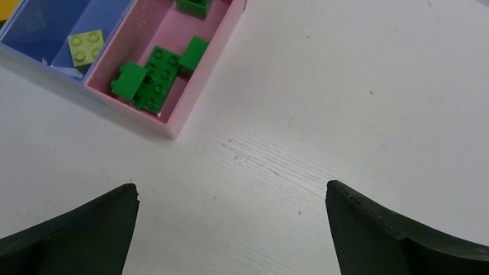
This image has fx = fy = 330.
Where should a robot be, left or right of the pink bin @ <154, 22>, to push it away from the side edge of the picture it's nearest? left
To turn away from the pink bin @ <154, 22>, should the wrist camera pan left or right? right
